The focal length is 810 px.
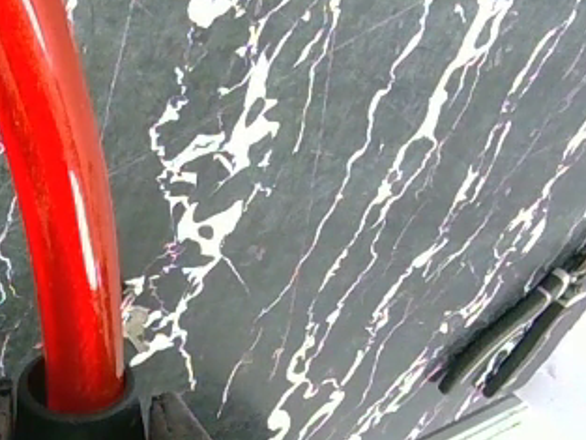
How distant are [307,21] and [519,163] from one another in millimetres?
203

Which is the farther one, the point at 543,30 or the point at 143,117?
the point at 543,30

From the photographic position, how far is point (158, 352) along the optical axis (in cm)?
28.6

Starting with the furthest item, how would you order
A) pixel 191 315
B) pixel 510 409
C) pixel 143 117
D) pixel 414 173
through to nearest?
pixel 510 409, pixel 414 173, pixel 191 315, pixel 143 117

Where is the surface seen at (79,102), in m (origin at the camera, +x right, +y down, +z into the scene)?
(-0.027, -0.015, 0.103)

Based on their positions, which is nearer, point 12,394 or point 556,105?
point 12,394

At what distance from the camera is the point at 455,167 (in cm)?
36.4

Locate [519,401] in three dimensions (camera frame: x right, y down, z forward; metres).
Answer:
(0.198, 0.166, 0.784)

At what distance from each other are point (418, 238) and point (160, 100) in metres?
0.200

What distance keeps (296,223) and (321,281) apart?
49mm

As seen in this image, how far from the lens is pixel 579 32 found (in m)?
0.364

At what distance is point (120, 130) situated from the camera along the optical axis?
206mm

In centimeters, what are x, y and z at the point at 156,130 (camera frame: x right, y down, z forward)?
(-3.6, -2.4, 21.6)

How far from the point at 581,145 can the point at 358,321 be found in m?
0.148

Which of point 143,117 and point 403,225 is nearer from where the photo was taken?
point 143,117

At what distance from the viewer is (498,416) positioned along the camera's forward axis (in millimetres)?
756

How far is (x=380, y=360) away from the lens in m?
0.454

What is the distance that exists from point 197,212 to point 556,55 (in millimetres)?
182

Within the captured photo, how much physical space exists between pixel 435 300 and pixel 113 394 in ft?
1.135

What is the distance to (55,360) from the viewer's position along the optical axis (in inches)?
4.61

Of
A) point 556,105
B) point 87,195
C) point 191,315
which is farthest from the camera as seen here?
point 556,105

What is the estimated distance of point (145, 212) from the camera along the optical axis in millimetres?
233

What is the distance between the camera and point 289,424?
421 mm
